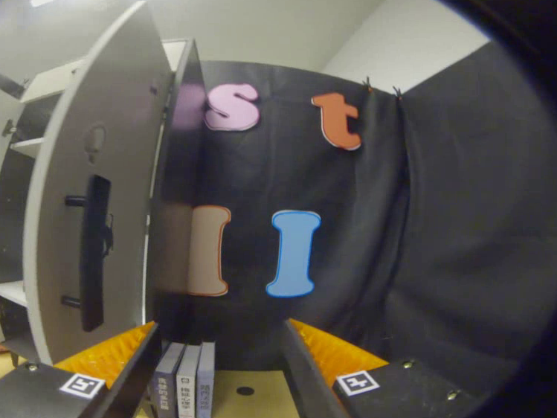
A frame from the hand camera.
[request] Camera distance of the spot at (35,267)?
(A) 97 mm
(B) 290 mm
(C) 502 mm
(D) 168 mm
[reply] (A)
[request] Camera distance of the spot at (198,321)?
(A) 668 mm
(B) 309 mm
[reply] (A)
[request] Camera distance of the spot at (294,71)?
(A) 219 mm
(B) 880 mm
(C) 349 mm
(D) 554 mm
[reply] (B)
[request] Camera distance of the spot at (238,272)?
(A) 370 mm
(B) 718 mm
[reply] (B)
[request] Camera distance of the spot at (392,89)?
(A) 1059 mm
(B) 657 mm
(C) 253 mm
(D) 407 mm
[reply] (A)
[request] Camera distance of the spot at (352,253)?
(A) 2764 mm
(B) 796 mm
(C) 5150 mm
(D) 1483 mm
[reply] (B)
